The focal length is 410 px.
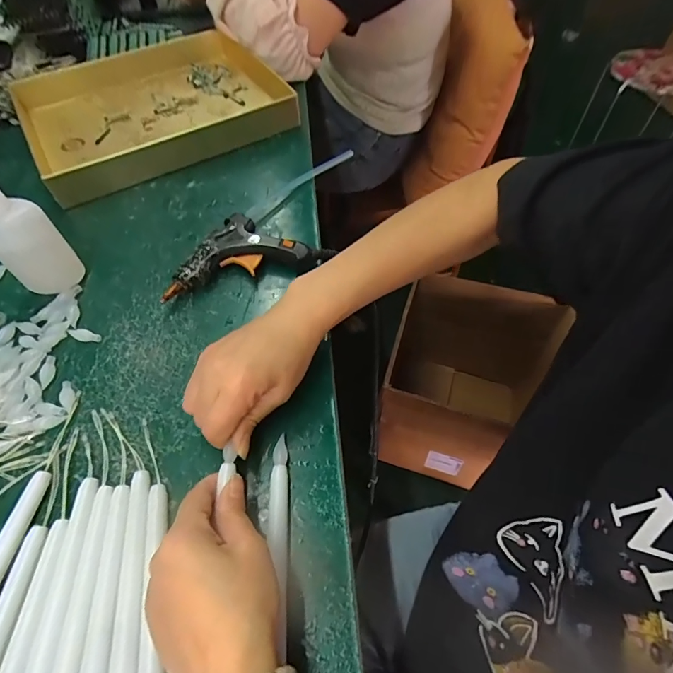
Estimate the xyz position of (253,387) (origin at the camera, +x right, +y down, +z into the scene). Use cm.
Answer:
(-5.6, 3.4, 28.0)

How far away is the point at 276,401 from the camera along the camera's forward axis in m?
0.302

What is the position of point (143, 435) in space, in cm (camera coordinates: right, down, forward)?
(-15.0, 7.7, 32.3)

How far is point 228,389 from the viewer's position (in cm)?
27.7

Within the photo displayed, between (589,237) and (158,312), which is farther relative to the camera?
(158,312)

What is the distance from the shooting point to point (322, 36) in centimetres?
67.1

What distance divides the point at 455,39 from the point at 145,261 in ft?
2.470

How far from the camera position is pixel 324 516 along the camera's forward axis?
11.39 inches

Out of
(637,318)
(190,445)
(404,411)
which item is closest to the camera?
(637,318)

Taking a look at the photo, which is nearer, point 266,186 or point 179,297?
point 179,297

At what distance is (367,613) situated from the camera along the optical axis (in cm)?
44.6

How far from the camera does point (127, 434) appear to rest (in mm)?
324

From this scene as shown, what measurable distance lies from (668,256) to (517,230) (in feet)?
0.327

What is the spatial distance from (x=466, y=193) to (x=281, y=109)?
304mm

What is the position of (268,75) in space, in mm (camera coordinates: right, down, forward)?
(-90, -348, 561)

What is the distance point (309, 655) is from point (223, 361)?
18.9 centimetres

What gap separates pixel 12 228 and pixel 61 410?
0.519 ft

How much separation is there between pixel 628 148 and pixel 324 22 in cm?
55.0

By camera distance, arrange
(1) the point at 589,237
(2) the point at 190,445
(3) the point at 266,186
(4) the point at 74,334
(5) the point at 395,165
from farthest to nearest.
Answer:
(5) the point at 395,165 → (3) the point at 266,186 → (4) the point at 74,334 → (2) the point at 190,445 → (1) the point at 589,237

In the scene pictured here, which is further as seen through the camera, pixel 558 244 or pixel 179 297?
pixel 179 297

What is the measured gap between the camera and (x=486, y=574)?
35.9 cm

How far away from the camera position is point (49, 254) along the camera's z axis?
37.7cm

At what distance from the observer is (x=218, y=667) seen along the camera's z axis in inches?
7.45
